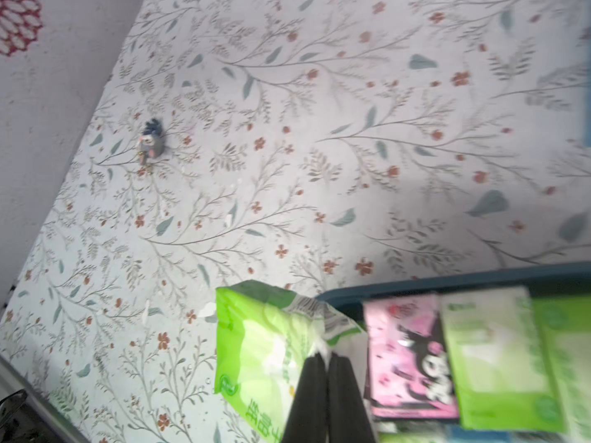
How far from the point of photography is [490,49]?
25.4 centimetres

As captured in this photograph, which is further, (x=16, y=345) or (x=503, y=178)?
(x=16, y=345)

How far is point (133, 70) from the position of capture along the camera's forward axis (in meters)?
0.54

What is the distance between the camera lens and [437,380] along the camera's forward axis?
16.5 cm

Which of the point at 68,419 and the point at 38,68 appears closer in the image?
the point at 68,419

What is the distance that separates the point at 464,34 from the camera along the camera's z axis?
270 mm

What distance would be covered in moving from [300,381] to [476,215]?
8.71 inches

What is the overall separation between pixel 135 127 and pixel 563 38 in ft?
1.87

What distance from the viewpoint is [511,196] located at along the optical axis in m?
0.22

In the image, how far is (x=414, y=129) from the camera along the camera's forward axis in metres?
0.27

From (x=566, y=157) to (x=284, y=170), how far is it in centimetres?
26.9

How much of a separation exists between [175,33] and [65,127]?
0.985ft

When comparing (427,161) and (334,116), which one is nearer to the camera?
(427,161)

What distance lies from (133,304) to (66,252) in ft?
0.61

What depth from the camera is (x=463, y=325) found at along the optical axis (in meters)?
0.17

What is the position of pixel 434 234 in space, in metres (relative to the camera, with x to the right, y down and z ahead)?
(0.127, 0.011, 0.241)

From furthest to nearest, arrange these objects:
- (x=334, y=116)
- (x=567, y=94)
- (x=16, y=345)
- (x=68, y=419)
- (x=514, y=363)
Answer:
(x=16, y=345) → (x=68, y=419) → (x=334, y=116) → (x=567, y=94) → (x=514, y=363)

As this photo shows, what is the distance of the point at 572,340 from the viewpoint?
14.1 cm

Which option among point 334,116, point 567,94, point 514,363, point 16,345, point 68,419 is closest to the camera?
point 514,363

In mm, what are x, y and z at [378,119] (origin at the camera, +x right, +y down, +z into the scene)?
(92, -103, 293)

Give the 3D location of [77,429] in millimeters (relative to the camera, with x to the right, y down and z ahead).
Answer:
(-267, 241, 383)

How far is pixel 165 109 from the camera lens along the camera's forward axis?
0.47 m

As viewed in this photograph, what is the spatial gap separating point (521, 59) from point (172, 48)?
51.4 centimetres
